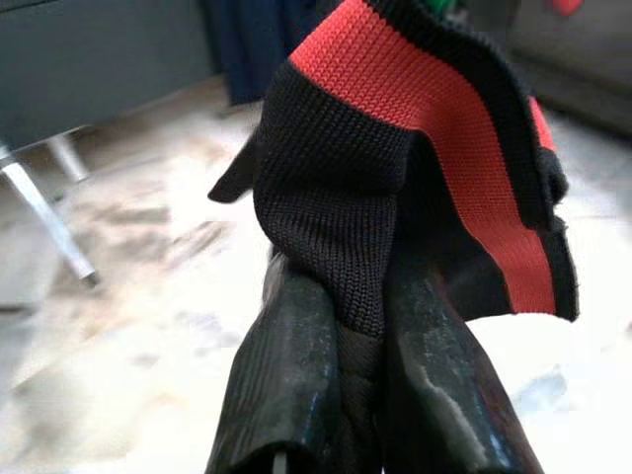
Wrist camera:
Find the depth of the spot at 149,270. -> approximately 104.4cm
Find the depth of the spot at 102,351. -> approximately 89.7cm
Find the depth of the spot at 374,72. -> approximately 6.2cm
